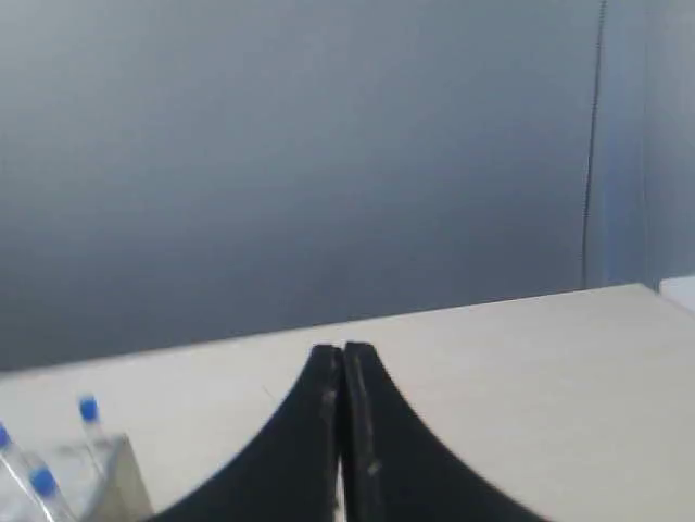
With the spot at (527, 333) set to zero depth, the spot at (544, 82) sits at 22.9 cm.
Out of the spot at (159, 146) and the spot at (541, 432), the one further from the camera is the spot at (159, 146).
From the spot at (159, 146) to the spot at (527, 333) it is 60.9 cm.
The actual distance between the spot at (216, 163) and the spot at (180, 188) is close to 7.2 cm.
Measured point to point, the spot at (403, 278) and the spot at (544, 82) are 38.1 cm apart.
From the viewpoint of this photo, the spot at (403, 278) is 90.8 cm away.
